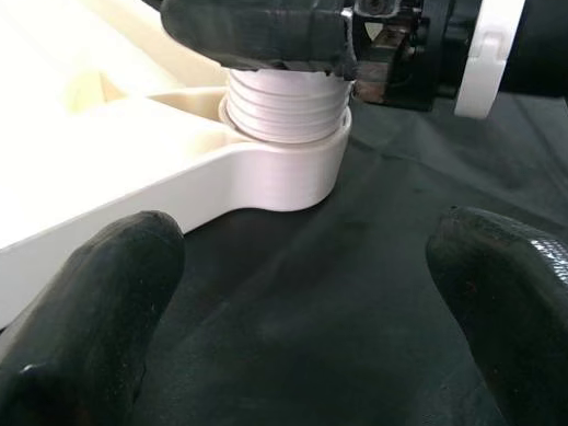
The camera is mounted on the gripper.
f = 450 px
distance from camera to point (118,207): 5.6 in.
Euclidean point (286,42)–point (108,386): 3.5 in.
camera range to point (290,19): 4.3 in.
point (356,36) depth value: 4.4 in.
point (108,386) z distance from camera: 2.6 in.
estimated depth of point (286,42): 4.5 in.
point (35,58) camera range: 9.2 in.
